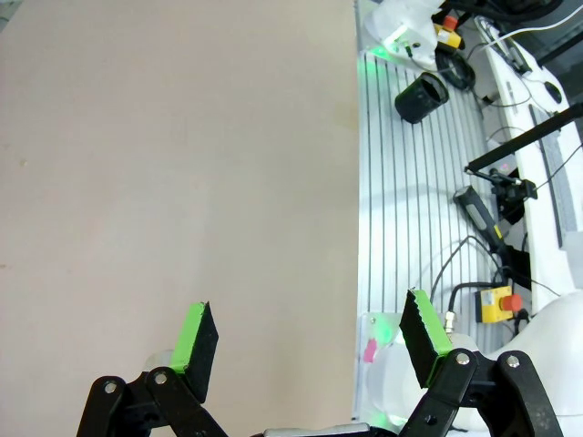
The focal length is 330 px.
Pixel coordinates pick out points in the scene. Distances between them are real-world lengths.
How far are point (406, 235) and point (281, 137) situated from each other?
13.72 inches

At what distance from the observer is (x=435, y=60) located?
0.79 metres

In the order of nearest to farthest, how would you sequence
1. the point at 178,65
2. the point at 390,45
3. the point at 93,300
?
1. the point at 93,300
2. the point at 178,65
3. the point at 390,45

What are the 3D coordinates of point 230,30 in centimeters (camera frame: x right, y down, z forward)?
(-9.5, -29.8, 44.5)

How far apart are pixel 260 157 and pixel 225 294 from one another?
0.569 ft

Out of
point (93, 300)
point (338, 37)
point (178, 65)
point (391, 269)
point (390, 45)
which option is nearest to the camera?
point (93, 300)

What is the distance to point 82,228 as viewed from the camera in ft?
1.04

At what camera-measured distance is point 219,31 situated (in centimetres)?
43.7

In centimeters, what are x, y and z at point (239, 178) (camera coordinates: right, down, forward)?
(-6.3, -5.4, 39.3)

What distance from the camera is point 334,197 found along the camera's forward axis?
1.414 feet

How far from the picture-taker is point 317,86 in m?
0.47

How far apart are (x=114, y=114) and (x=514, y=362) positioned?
0.44m

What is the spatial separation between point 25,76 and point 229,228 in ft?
1.24

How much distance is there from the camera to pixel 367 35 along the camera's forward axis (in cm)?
74.3

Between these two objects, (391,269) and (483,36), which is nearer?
(391,269)

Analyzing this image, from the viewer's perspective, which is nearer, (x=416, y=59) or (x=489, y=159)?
(x=489, y=159)

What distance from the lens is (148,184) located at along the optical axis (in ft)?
1.16

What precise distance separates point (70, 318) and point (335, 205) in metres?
0.35

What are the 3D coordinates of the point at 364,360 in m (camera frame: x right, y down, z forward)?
(0.128, 0.239, 0.531)

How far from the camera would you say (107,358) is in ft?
0.96

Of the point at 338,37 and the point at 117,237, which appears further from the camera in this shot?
the point at 338,37

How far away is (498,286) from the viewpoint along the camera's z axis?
66.8 centimetres

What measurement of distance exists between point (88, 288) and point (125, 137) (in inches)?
7.15
